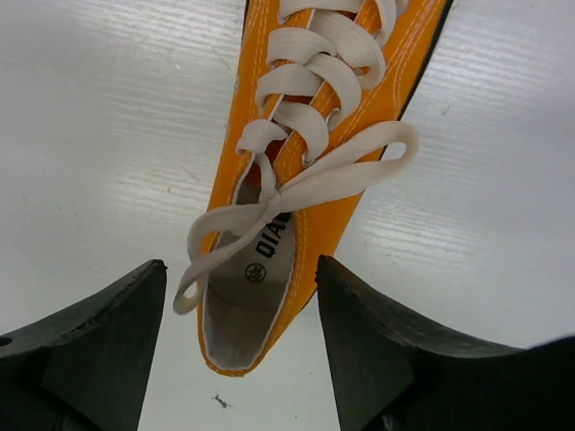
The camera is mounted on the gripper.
Q1. Fingertips to the shoe at (339, 40), what's the distance?
[1] 0.146 meters
[2] 0.087 meters
[3] 0.245 meters
[4] 0.413 meters
A1. [2]

